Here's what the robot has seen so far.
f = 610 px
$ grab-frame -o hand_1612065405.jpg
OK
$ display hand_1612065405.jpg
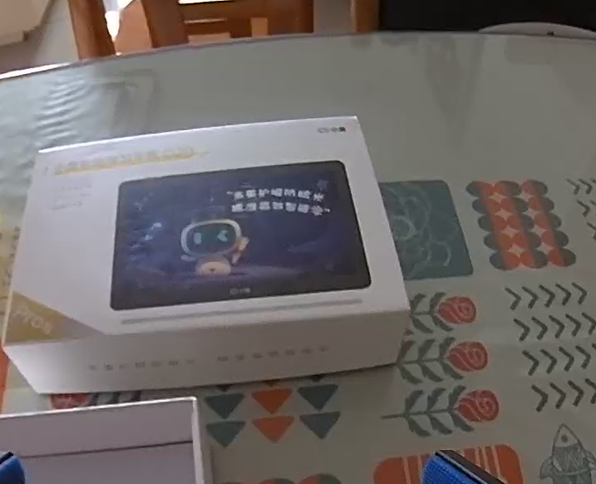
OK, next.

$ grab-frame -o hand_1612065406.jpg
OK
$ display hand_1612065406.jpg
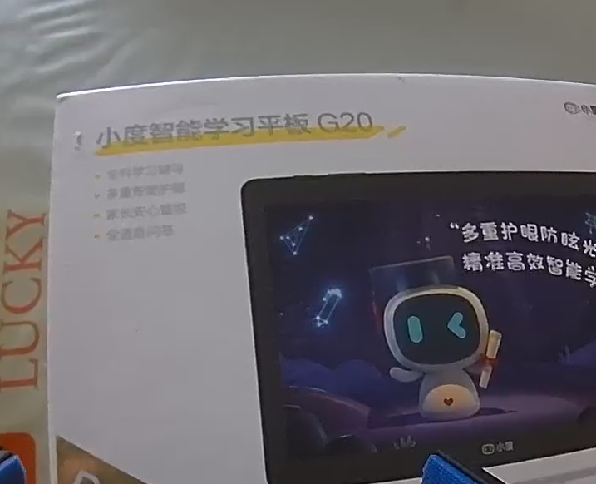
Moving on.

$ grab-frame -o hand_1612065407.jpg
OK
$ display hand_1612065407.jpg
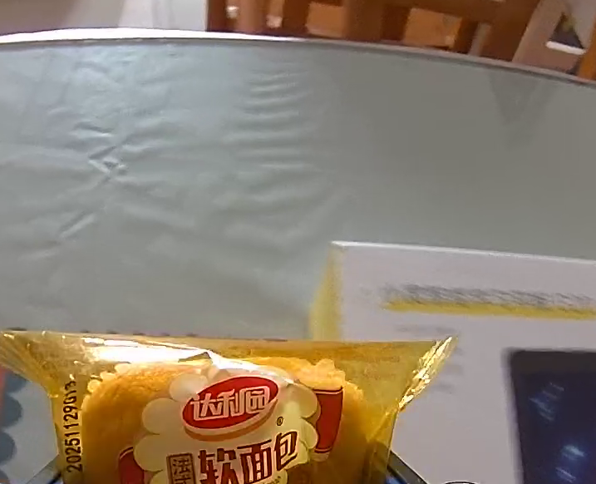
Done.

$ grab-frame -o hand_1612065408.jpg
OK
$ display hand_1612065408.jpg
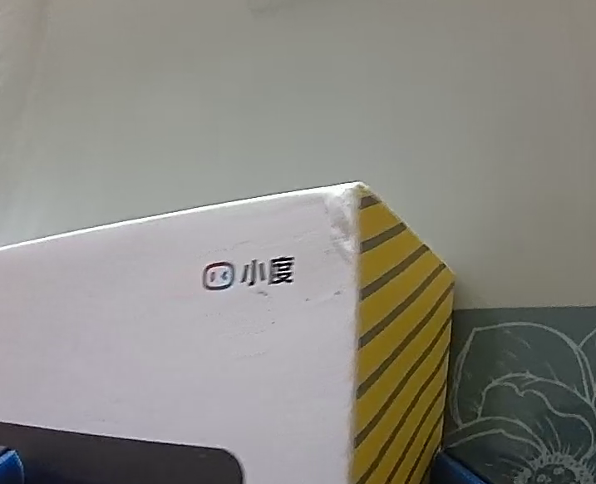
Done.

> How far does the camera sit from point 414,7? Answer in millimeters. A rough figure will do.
212
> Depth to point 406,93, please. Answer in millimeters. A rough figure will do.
205
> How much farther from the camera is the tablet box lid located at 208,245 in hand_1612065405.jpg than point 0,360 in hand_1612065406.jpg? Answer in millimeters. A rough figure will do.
133
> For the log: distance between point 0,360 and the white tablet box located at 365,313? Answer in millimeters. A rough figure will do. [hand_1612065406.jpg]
169
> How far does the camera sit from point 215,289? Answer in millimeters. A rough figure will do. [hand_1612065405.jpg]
371
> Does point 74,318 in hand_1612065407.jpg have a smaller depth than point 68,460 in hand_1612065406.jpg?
no
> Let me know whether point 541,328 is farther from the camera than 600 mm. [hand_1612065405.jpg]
no
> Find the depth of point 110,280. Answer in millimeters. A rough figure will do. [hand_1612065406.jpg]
205
